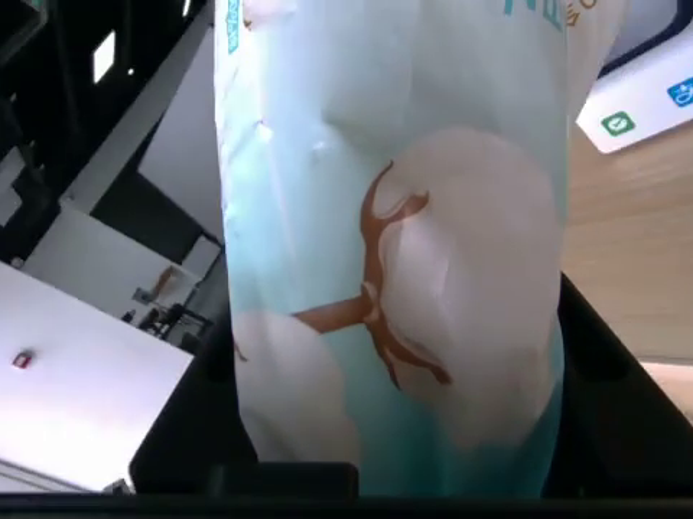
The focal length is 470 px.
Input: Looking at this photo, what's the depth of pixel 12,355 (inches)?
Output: 108.0 in.
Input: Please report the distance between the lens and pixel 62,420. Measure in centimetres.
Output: 280.9 cm.
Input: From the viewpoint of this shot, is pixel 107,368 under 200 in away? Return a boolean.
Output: True
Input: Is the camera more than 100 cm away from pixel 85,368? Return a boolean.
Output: True
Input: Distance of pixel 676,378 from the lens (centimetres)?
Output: 25.2 cm.
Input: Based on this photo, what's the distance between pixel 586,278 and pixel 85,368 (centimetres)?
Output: 314.8 cm.
